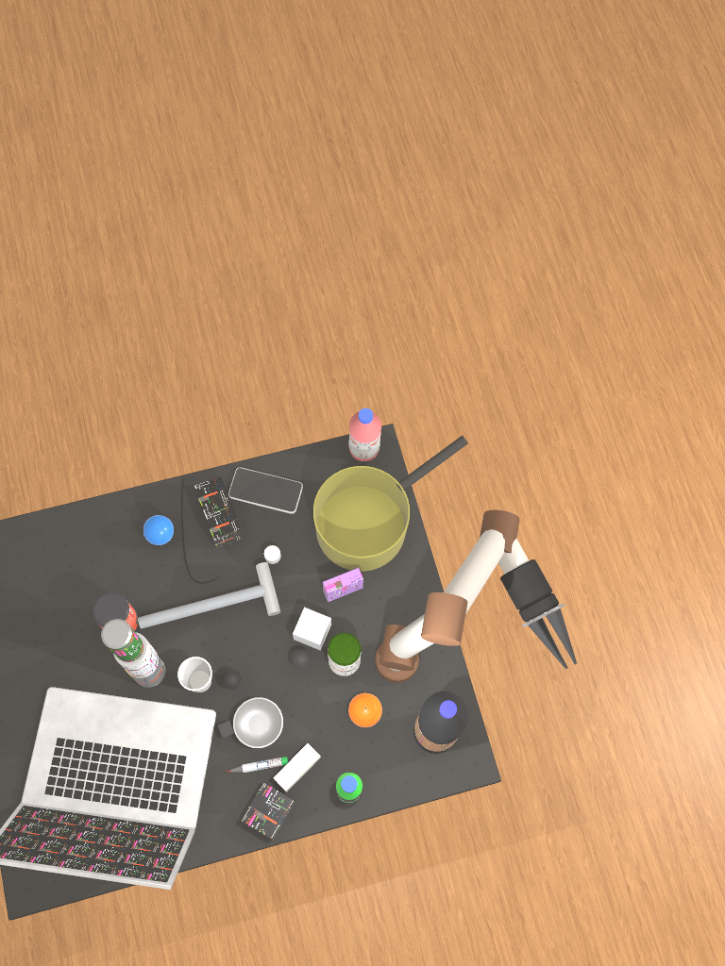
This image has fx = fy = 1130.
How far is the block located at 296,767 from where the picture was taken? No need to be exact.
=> Approx. 2.2 m
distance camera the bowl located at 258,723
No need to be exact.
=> Approx. 2.3 m
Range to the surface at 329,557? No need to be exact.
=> Approx. 2.4 m
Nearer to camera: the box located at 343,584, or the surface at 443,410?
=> The box located at 343,584
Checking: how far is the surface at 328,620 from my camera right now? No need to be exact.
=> Approx. 2.3 m
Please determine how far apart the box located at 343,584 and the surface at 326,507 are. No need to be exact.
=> Approx. 0.2 m
